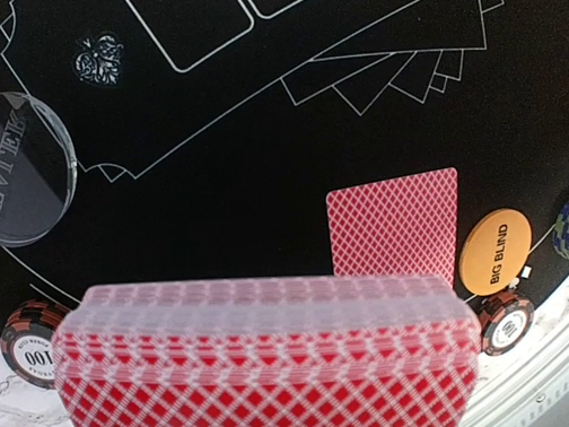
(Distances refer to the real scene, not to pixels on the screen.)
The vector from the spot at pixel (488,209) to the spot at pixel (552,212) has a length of 2 inches.
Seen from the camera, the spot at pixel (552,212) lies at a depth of 7 inches.
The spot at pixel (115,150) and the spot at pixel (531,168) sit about 8 inches from each other.
